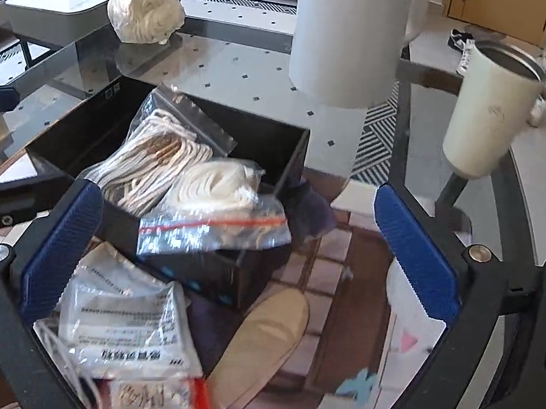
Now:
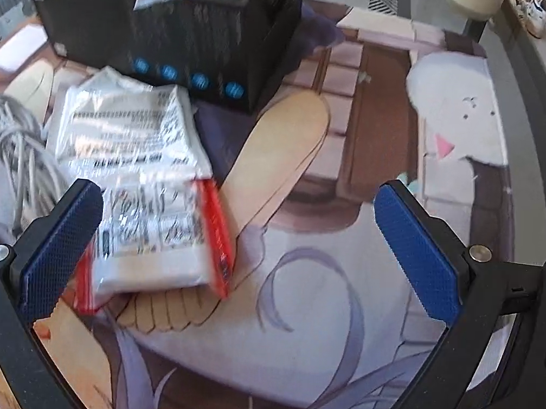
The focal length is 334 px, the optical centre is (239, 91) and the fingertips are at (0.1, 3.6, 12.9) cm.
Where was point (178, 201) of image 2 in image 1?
[175, 399]
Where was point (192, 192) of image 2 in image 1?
[186, 389]
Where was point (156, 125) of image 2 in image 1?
[155, 323]
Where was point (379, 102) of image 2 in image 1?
[357, 299]
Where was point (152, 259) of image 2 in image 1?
out of view
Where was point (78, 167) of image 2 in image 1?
[87, 355]
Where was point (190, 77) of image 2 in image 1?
[185, 280]
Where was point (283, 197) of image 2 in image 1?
[260, 388]
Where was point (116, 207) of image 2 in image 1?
[124, 398]
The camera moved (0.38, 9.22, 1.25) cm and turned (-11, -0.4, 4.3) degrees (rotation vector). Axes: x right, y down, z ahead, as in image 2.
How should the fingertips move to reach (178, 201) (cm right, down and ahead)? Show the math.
Same point in image 1: (175, 399)
Lens distortion: too large to triangulate
Depth ≈ 13.0 cm
Right of the camera ≈ -2.5 cm
Down from the camera ≈ 4.5 cm
From the fingertips = (right, down, depth) - fingertips = (-2.5, 4.5, 13.0) - (0.1, 3.6, 12.9) = (-2.6, 0.9, 0.1) cm
Between the fingers? maybe
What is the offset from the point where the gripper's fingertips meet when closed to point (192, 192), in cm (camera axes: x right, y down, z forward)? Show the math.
Same point in image 1: (186, 389)
Lens distortion: too large to triangulate
Depth ≈ 13.8 cm
Right of the camera = (x - centre x) * depth / focal length = (192 - 239) * 13.8 / 334 = -1.9 cm
Down from the camera = (y - centre y) * depth / focal length = (192 - 91) * 13.8 / 334 = 4.2 cm
From the fingertips = (right, down, depth) - fingertips = (-1.9, 4.2, 13.8) - (0.1, 3.6, 12.9) = (-2.0, 0.6, 0.9) cm
Between the fingers? maybe
